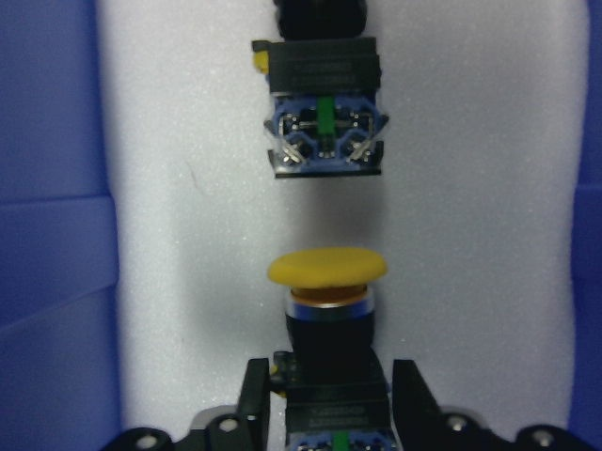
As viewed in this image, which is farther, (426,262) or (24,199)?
(426,262)

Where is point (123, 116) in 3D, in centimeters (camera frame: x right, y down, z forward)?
(-6.6, -4.1, 15.9)

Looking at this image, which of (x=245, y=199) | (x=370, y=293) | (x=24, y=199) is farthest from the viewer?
(x=245, y=199)

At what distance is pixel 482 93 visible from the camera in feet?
0.509

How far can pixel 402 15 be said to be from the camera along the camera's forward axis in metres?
0.153

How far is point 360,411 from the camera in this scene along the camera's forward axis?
0.447ft

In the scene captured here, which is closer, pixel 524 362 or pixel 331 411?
pixel 331 411

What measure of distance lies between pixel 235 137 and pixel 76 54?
58mm

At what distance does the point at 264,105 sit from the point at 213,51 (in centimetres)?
2.7

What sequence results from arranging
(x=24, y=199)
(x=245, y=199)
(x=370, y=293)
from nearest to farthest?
(x=24, y=199) < (x=370, y=293) < (x=245, y=199)

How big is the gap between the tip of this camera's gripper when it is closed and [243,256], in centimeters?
5.8

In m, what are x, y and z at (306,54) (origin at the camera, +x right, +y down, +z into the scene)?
(0.001, -0.050, 0.126)

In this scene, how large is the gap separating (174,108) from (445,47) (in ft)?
0.326

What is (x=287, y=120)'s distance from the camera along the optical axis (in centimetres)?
13.0

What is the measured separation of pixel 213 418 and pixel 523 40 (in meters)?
0.157

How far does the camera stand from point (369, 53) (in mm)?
126

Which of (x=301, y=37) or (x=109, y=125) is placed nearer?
(x=301, y=37)

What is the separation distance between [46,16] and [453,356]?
0.179m

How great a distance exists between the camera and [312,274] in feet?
0.461

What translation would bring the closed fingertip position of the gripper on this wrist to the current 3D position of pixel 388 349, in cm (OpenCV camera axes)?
(2.0, -1.1, 0.7)

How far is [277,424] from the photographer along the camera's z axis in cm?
16.9

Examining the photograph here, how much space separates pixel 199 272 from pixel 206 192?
0.030m

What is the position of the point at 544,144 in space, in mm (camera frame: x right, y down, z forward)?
(86, -30, 156)

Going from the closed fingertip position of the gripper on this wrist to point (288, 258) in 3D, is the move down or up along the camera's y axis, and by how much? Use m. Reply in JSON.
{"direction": "up", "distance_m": 0.046}

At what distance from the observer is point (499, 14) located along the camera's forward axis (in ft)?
0.498

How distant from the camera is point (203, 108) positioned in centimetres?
15.9

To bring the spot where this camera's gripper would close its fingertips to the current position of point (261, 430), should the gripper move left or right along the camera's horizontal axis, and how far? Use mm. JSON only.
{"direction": "left", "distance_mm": 24}
